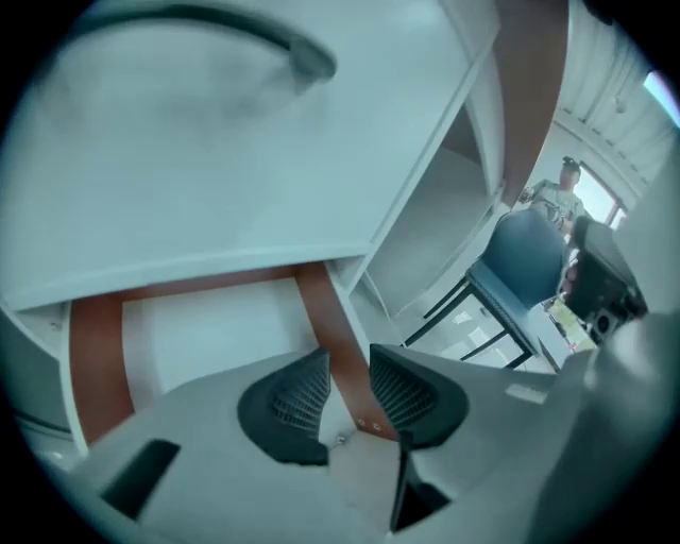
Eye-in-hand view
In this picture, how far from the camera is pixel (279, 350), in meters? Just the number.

0.207

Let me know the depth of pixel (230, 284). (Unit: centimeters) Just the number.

20.0

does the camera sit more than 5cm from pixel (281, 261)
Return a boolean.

true

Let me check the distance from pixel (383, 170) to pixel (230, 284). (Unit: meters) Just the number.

0.229

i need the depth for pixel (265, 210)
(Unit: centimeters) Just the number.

7.6

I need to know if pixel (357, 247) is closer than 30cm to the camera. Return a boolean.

true

